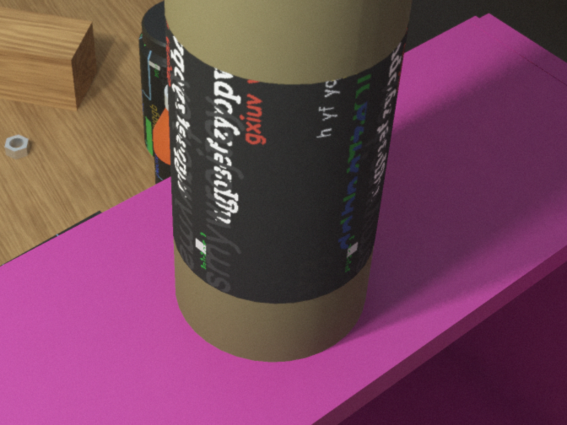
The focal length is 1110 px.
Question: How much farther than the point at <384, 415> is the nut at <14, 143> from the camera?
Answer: 194 mm

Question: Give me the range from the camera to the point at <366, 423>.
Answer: 786 mm

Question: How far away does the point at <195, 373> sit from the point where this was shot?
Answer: 475 mm

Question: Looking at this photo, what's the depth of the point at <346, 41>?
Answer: 362 mm

